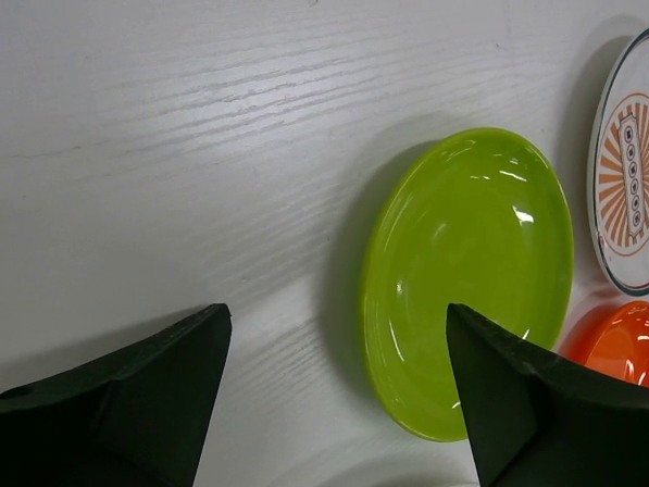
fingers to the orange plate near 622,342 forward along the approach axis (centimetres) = 7
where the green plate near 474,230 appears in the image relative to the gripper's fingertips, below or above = above
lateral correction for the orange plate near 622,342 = right
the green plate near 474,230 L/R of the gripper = right
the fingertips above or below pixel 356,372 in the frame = above
